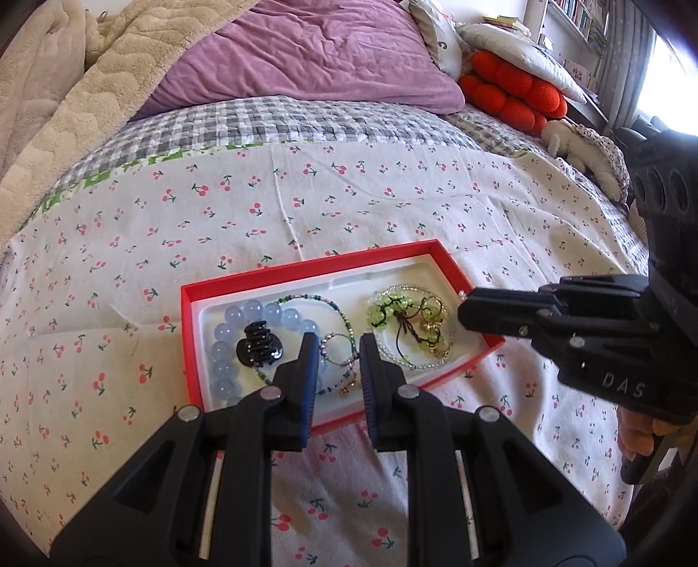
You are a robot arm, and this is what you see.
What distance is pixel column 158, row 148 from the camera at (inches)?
9.8 inches
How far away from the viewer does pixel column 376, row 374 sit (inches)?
3.5 inches
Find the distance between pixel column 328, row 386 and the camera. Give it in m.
0.132 metres
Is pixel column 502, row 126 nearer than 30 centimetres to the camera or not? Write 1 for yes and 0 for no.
0
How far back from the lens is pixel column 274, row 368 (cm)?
13.5 centimetres
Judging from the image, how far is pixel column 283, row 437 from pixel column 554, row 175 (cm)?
57.1 centimetres
